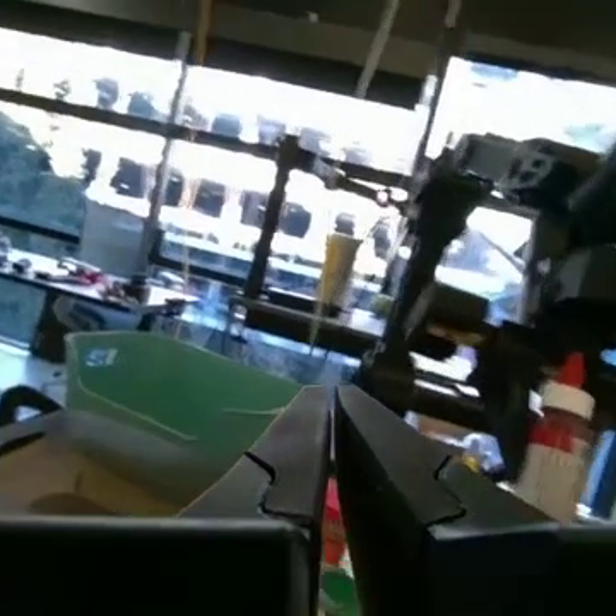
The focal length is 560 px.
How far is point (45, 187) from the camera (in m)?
3.734
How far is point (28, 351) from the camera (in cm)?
381.6
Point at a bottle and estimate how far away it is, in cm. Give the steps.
Pixel: (550, 488)
Edge pixels: (533, 427), (592, 443)
Size in the image = sqrt((592 - 533)^2 + (443 - 427)^2) = 61 px
Real size: about 3.4 cm
Depth = focal length * real size / size in the image = 560 * 3.4 / 61 = 31.2 cm
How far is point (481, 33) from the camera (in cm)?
330.4
